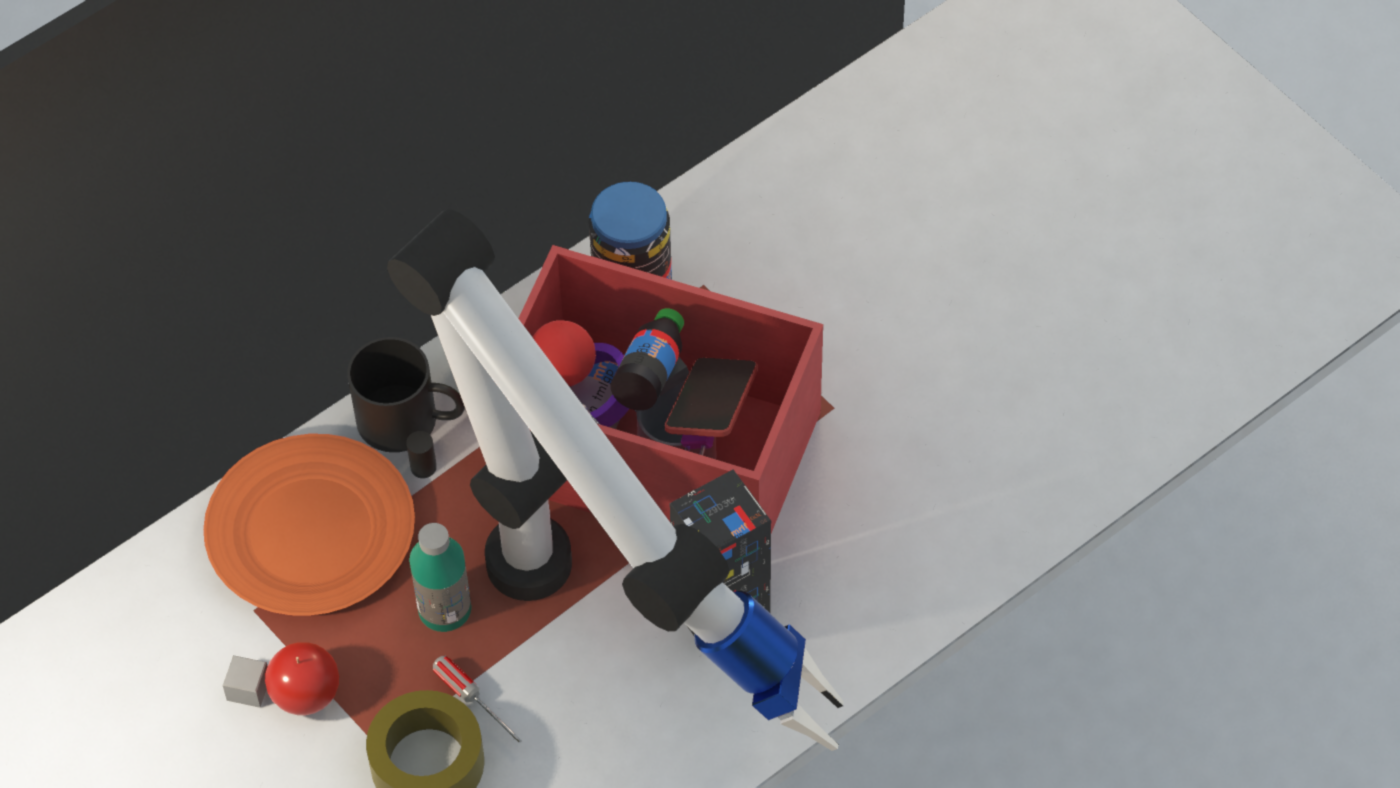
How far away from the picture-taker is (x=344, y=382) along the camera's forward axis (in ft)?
13.961

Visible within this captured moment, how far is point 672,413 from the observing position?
3.476 m

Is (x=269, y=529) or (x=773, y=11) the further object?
(x=773, y=11)

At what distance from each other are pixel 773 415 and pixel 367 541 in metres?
0.455

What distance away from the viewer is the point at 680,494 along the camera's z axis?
348.7 cm

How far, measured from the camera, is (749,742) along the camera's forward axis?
11.282ft

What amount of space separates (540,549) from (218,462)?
2.713ft

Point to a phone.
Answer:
(711, 397)

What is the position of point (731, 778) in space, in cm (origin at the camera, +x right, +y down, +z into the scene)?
(3.2, 38.7, 341.7)

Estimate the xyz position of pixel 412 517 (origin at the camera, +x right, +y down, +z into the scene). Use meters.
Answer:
(-0.302, 0.130, 3.565)

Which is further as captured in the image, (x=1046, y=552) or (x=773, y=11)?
(x=773, y=11)

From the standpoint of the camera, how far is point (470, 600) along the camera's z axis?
3518mm

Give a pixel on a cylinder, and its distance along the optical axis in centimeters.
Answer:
[421,454], 357.2 centimeters

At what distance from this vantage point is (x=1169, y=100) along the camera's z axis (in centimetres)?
387.2

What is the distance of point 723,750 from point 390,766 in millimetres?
336

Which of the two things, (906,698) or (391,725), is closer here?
(391,725)

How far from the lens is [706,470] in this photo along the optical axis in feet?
11.247

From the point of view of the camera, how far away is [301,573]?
11.638ft

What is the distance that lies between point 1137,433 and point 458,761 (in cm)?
81.8
